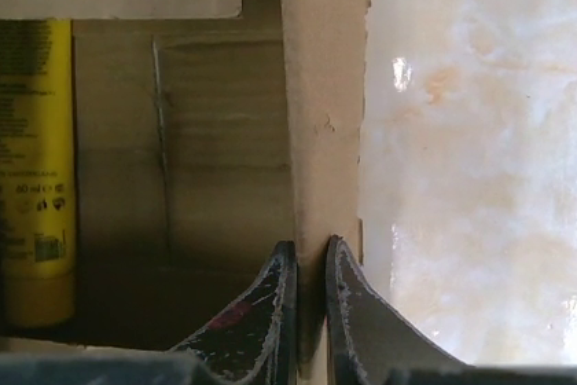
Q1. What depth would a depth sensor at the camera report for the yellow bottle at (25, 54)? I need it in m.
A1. 0.211 m.

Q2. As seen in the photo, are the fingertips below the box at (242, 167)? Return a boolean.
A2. True.

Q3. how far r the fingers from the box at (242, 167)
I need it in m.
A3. 0.086 m.

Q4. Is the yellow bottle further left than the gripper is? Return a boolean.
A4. True

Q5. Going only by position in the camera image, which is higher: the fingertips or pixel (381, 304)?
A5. The fingertips.

